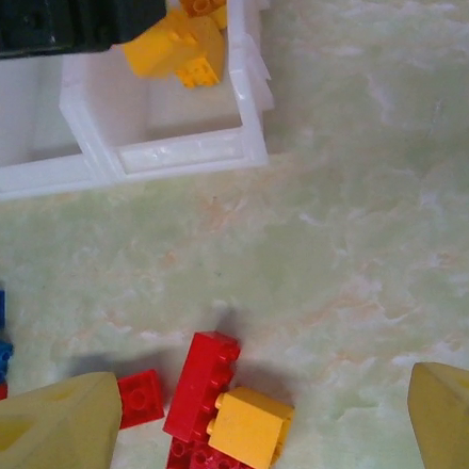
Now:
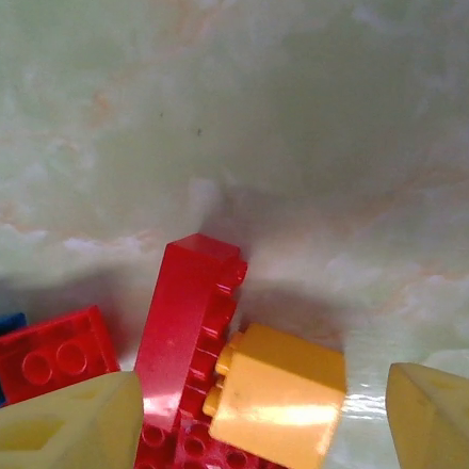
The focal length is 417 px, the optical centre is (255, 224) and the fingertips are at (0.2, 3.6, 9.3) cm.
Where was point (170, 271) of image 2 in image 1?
[194, 348]
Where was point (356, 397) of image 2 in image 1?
[303, 438]
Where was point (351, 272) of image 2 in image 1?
[298, 356]
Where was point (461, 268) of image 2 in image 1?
[359, 355]
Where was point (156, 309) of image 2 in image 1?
[185, 370]
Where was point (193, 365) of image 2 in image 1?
[203, 402]
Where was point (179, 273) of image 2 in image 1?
[198, 348]
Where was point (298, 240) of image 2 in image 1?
[270, 336]
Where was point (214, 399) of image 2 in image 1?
[212, 423]
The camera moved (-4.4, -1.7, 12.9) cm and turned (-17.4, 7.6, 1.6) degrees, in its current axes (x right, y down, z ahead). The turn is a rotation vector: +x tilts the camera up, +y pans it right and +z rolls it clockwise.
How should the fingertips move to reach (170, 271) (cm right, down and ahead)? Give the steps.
In image 1: (194, 348)
Lens distortion: small
With the camera's turn undone = (194, 348) rotated by (17.4, -7.6, -1.6) degrees = (141, 222)
Parallax in y = 222 - 271 = -49 px
Pixels from centre = 222 - 224 = -2 px
Depth = (focal length · move down - pixels from centre · move ahead) / parallax = (417 · (-1.7) - (-2) · 12.9) / (-49) = (-708.9 - (-25.8)) / (-49) = -683.1 / (-49) = 13.9 cm
Right of the camera = (x - centre x) · depth / focal length = (170 - 255) · 13.9 / 417 = -2.8 cm
Down from the camera = (y - centre y) · depth / focal length = (271 - 224) · 13.9 / 417 = 1.6 cm
From the fingertips = (right, down, depth) - fingertips = (-2.8, 1.6, 13.9) - (0.2, 3.6, 9.3) = (-3.0, -2.0, 4.6) cm
Between the fingers? no
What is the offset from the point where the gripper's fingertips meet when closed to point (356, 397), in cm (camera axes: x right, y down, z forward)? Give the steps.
In image 1: (303, 438)
Lens distortion: small
With the camera's turn undone = (303, 438) rotated by (17.4, -7.6, -1.6) degrees = (249, 294)
Parallax in x = 249 - 356 = -107 px
Pixels from centre = 249 - 255 = -6 px
Depth = (focal length · move right - pixels from centre · move ahead) / parallax = (417 · (-4.4) - (-6) · 12.9) / (-107) = (-1834.8 - (-77.4)) / (-107) = -1757.4 / (-107) = 16.4 cm
Right of the camera = (x - centre x) · depth / focal length = (356 - 255) · 16.4 / 417 = 4.0 cm
Down from the camera = (y - centre y) · depth / focal length = (397 - 224) · 16.4 / 417 = 6.8 cm
From the fingertips = (right, down, depth) - fingertips = (4.0, 6.8, 16.4) - (0.2, 3.6, 9.3) = (3.8, 3.2, 7.1) cm
Between the fingers? no
